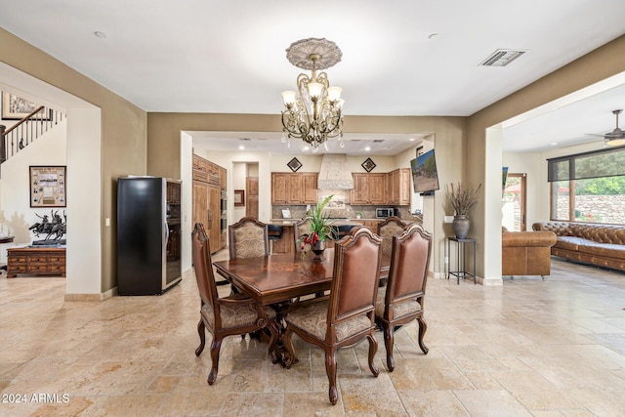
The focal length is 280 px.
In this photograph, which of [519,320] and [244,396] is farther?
[519,320]

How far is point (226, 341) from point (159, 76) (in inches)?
123

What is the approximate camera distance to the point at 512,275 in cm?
500

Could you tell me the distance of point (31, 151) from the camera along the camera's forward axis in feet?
17.7

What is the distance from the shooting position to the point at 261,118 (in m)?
4.87

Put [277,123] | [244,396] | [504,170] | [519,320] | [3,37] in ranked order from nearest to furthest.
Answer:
[244,396] < [3,37] < [519,320] < [277,123] < [504,170]

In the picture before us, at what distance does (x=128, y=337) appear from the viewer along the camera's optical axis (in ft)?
9.16

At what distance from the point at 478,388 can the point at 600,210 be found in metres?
7.13

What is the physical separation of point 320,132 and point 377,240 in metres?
1.42

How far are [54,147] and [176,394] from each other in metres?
5.79

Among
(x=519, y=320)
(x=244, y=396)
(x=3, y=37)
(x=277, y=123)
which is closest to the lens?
(x=244, y=396)

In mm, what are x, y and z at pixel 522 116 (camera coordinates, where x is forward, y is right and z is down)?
(3918, 2901, -1266)

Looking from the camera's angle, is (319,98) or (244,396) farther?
(319,98)

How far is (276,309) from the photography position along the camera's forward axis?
7.93ft

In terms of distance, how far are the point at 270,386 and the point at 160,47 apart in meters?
3.16

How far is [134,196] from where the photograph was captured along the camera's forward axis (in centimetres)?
397

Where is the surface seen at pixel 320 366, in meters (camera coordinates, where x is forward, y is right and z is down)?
(2.29, 0.07, 1.28)

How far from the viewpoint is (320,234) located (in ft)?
8.96

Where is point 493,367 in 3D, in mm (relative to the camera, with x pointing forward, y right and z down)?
(2275, 1450, 1275)

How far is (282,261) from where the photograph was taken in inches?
113

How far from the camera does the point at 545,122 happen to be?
5160 mm

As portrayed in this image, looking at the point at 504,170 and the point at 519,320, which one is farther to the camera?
the point at 504,170

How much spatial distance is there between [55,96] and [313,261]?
3.56 metres
